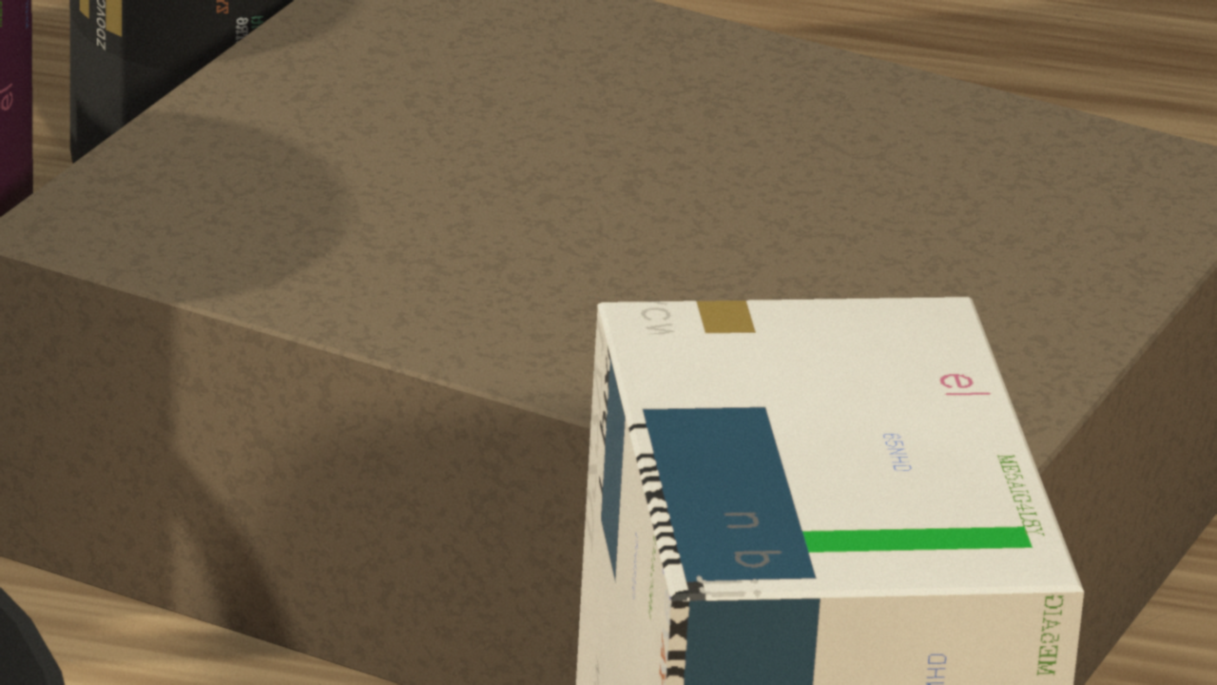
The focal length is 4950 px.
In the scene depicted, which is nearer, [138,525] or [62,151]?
[138,525]

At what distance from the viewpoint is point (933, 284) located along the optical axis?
3.449ft

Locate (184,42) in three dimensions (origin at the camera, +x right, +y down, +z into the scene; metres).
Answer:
(-0.103, -0.073, 1.198)

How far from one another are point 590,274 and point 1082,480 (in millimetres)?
114

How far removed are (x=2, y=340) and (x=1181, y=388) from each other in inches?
9.96

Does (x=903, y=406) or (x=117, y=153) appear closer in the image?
(x=903, y=406)

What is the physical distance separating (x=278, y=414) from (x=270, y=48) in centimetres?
13.5

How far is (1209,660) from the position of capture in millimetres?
1069

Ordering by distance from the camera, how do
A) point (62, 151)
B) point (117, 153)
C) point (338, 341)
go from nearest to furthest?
point (338, 341)
point (117, 153)
point (62, 151)

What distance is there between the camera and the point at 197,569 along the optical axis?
105.6 centimetres

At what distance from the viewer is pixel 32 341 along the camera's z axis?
1.05 metres

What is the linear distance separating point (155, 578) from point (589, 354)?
0.375ft

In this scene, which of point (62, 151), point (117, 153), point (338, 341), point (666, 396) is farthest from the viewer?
point (62, 151)

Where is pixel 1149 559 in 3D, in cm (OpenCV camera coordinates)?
(11.8, 4.7, 107.9)

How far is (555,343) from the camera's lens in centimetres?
102.0

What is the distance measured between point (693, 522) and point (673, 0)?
56.1 cm

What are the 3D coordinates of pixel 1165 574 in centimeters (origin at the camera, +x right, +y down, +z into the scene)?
(12.3, 5.1, 109.4)

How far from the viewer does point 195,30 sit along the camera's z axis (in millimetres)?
1196

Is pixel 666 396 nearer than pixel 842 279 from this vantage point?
Yes

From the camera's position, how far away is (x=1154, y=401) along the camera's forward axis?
41.30 inches

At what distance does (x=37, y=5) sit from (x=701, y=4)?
0.18 m

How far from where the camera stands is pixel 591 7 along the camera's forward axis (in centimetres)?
116.2

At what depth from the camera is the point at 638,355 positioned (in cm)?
84.5
